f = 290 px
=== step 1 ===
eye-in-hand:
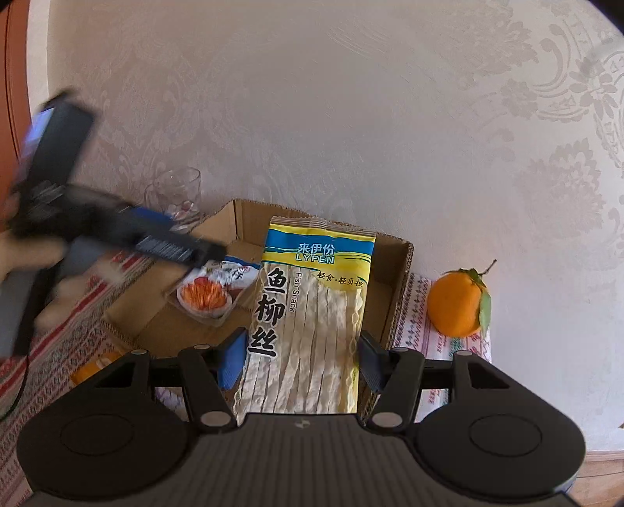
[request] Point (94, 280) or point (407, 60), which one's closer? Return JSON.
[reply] {"result": "point (407, 60)"}
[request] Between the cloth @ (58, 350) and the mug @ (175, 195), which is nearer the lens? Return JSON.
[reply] {"result": "cloth"}
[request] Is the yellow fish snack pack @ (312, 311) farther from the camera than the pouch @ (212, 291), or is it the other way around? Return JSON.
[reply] {"result": "pouch"}
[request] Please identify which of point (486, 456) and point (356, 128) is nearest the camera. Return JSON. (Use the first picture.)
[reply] {"result": "point (486, 456)"}
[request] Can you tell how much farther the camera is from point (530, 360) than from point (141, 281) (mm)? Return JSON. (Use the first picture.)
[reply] {"result_mm": 123}
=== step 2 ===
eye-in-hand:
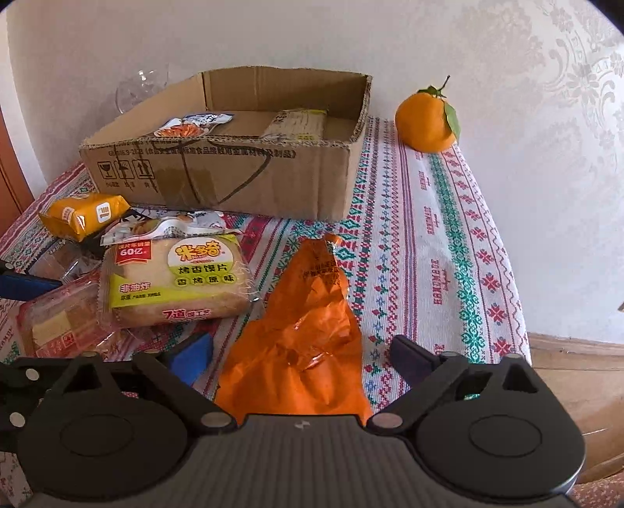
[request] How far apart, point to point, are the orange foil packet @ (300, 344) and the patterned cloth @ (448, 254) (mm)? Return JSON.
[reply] {"result_mm": 145}
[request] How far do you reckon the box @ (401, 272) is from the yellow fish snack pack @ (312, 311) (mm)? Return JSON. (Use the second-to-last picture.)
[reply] {"result_mm": 207}
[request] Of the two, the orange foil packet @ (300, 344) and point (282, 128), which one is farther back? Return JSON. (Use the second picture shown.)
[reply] {"result": "point (282, 128)"}
